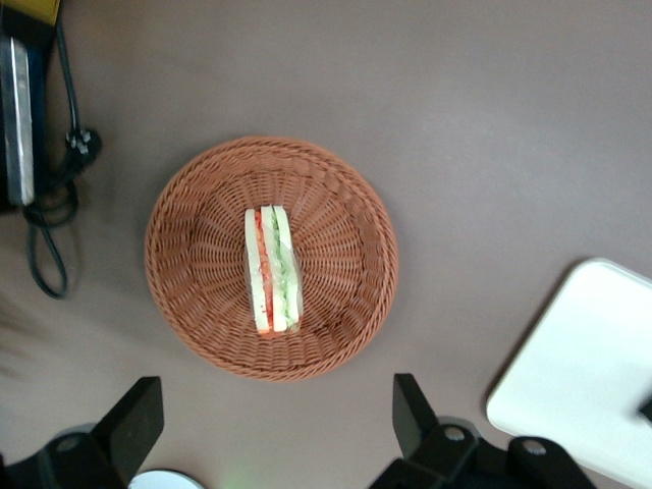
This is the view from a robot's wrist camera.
**Question:** I'd like the distance from the camera to pixel x=553, y=270. Answer in metres.
**Answer:** 0.491

**Question:** Depth comparison between pixel x=429, y=96 and pixel x=33, y=280: which is farther?
**Answer:** pixel x=33, y=280

**Question:** Find the distance between pixel x=373, y=462 and the camera. Answer in metres.
**Answer:** 0.573

**Question:** How far is pixel x=321, y=332 from where the picture was taken (metres)?
**Answer:** 0.504

**Question:** what is distance of pixel x=272, y=219 to the camera
Answer in metres.
**Answer:** 0.450

**Question:** What depth does the camera see pixel x=131, y=76 at (metres)?
**Answer:** 0.452

**Question:** What distance is there between pixel x=33, y=280 and pixel x=553, y=270 (metres)?
**Answer:** 0.674

